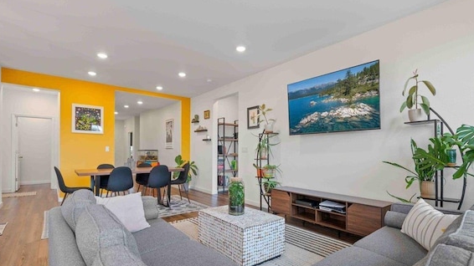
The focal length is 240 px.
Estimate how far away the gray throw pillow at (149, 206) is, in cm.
234.0
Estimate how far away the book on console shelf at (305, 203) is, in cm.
346.2
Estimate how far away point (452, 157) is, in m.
2.30
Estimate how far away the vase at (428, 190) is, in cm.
238.5
